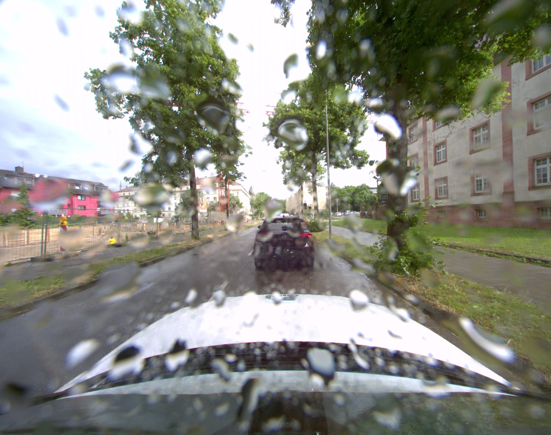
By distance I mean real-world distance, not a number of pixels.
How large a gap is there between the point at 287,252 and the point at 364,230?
1202 cm

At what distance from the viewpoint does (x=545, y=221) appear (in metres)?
11.8

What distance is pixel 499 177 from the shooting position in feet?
46.9

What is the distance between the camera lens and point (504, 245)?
6.74m

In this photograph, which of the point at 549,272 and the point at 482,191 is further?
the point at 482,191

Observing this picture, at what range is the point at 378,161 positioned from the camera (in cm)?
500

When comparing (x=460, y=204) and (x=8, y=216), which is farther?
(x=8, y=216)

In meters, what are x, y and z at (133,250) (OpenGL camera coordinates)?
(-6.78, -1.55, -9.58)

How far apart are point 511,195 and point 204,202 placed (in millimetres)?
31680

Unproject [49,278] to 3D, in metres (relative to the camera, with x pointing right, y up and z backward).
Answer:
(-5.89, -1.56, -5.28)

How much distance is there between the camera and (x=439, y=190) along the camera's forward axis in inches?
784

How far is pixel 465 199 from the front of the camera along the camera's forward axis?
55.7 feet

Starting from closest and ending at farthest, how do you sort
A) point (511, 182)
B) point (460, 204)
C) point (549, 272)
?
point (549, 272) < point (511, 182) < point (460, 204)

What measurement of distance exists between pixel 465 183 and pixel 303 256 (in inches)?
746

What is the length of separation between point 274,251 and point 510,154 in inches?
706

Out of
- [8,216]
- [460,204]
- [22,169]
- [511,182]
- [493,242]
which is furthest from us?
[22,169]

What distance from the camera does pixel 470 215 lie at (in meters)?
16.5

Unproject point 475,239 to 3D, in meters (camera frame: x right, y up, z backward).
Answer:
(7.79, -0.91, -8.19)

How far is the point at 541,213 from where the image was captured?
1223cm

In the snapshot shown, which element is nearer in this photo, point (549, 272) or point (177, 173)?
point (549, 272)

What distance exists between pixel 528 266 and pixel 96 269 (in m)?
11.4

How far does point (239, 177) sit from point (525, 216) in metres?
20.4

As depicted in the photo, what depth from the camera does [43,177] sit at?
53.5m
